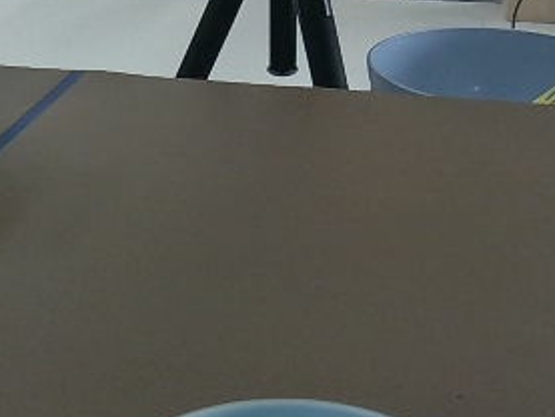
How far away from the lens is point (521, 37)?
0.780 metres

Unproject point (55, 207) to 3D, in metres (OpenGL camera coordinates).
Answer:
(-0.112, 0.000, -0.462)

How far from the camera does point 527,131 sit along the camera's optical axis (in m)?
0.567

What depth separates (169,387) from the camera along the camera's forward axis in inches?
13.30

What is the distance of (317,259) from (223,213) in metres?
0.062

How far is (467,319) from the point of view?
0.383m

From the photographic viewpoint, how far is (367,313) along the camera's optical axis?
0.385m

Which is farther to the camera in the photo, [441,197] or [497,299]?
[441,197]

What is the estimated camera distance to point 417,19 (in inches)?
46.34

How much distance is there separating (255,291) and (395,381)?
7.9 centimetres

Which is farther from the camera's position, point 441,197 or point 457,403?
point 441,197

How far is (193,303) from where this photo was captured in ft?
1.270

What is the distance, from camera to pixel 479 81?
776mm

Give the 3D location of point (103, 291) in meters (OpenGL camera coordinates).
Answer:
(-0.074, -0.035, -0.393)

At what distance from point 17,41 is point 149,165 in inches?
24.03

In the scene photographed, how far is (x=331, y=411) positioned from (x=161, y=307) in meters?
0.203

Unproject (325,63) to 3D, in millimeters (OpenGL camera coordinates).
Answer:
(34, 102, -657)

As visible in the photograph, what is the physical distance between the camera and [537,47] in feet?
2.539

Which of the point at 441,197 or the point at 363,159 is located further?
the point at 363,159

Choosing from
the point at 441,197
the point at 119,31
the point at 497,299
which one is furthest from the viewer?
the point at 119,31

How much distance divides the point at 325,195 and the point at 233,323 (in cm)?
12.7

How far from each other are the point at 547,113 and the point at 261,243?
0.250m

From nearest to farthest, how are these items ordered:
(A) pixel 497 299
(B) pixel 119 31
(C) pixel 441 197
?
(A) pixel 497 299
(C) pixel 441 197
(B) pixel 119 31
